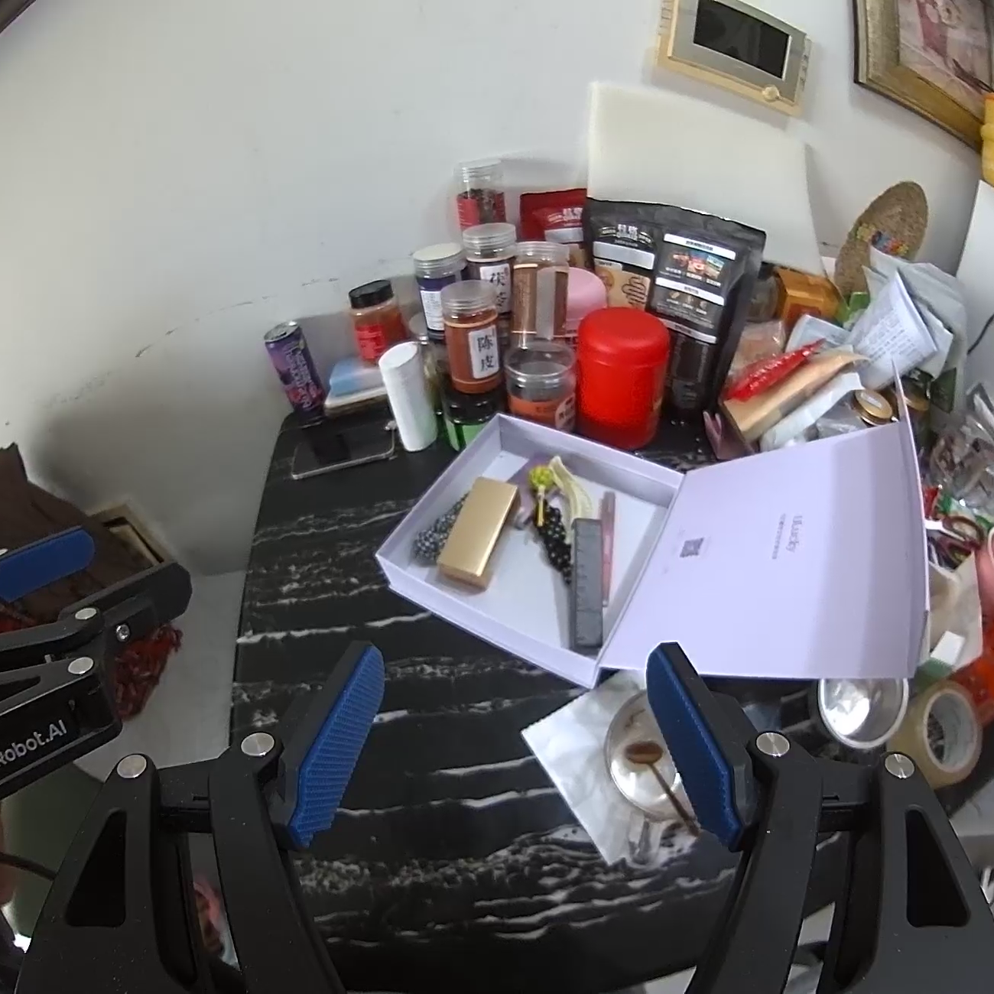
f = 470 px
Input: How long is the gold case at (475, 534) in centimetres? Round it. Use a full sentence.
Output: In real life, the gold case at (475, 534) is about 11 centimetres long.
Input: How far is the black marble table at (433, 857) away from the red canister at (621, 375) in centimetres? Round it. Use a full sentence.
Output: distance from the black marble table at (433, 857) to the red canister at (621, 375) is roughly 48 centimetres
Input: Please tell me whether the black marble table at (433, 857) or the dark slim box at (586, 586) is farther from the camera. Use a full sentence.
Output: Of the pair the black marble table at (433, 857) and the dark slim box at (586, 586), the one farther out is the dark slim box.
Input: Judging by the image, how wide do you think the gold case at (475, 534) is in centimetres? Round it. Use a full sentence.
Output: From the image, the width of the gold case at (475, 534) is estimated at 5 centimetres.
